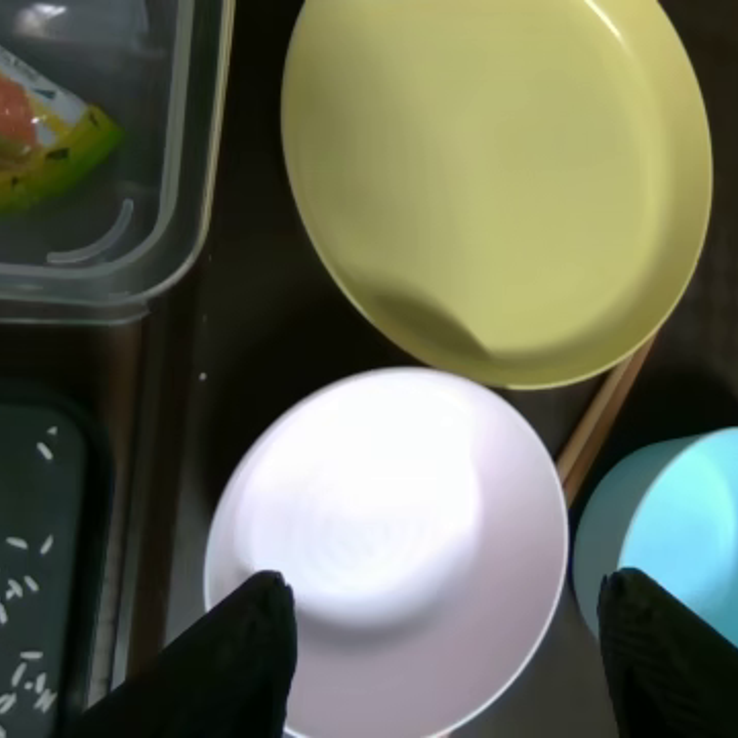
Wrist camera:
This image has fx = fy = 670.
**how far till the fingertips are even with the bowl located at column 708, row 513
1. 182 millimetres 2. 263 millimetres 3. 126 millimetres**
1

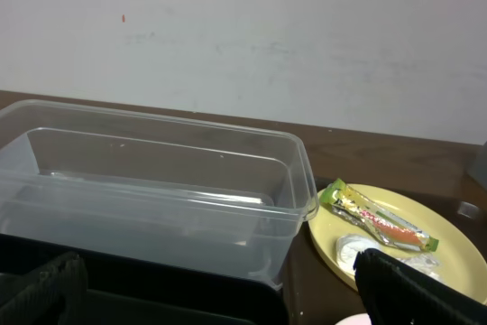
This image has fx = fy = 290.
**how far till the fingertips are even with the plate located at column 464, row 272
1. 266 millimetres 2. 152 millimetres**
2

